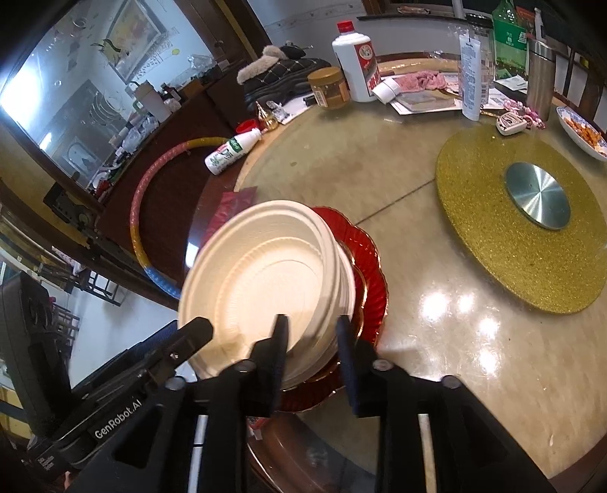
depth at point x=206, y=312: 189 millimetres
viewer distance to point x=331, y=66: 527 millimetres
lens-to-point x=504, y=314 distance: 185 millimetres
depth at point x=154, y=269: 882 millimetres
